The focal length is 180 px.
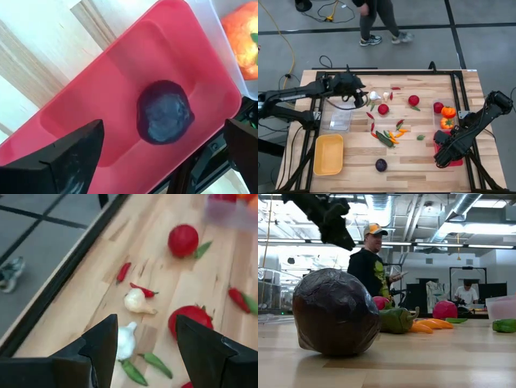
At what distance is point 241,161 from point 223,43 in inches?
3.90

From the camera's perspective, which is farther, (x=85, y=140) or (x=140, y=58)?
(x=140, y=58)

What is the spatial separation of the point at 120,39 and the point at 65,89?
0.07m

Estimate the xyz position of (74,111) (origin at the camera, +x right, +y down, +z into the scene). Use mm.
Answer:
(-58, 15, 206)

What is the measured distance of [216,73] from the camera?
16.4cm

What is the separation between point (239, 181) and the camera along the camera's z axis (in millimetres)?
301

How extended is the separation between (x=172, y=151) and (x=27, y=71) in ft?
0.55

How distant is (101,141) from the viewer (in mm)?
103

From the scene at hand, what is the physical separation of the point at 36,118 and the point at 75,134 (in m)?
0.13

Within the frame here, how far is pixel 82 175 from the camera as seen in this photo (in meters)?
0.08

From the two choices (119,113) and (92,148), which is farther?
(119,113)

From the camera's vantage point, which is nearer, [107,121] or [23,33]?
[23,33]

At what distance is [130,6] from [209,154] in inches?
7.85

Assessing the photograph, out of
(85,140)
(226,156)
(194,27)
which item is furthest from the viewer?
(226,156)

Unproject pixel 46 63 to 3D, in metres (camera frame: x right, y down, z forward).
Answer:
(-0.080, -0.032, 0.187)

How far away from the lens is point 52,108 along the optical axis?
200mm

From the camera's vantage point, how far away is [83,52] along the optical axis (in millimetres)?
189

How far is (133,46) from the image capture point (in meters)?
0.20

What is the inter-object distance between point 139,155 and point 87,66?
12.0 centimetres

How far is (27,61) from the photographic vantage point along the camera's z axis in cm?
18.3

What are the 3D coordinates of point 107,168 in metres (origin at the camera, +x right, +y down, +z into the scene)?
(-0.027, 0.090, 0.233)

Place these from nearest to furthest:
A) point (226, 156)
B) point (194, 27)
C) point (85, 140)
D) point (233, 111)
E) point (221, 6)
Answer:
1. point (85, 140)
2. point (194, 27)
3. point (233, 111)
4. point (221, 6)
5. point (226, 156)

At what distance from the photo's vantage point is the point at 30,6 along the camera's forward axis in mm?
169
